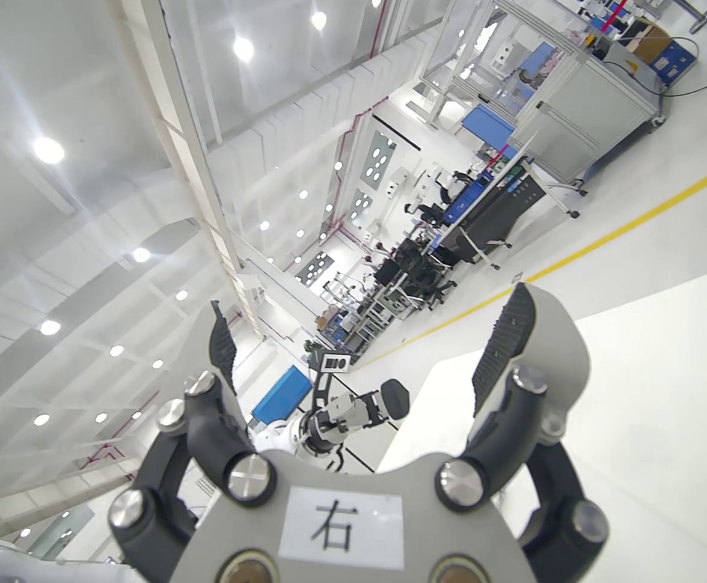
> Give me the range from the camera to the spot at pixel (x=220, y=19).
2.30 m.
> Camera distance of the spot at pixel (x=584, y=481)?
0.28 m.
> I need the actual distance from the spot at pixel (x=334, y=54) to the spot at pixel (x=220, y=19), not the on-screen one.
1.73 m.
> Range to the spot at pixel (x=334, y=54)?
3.58 m.
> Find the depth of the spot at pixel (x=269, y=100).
3.34 m.
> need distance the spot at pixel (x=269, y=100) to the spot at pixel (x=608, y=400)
4.11 m.
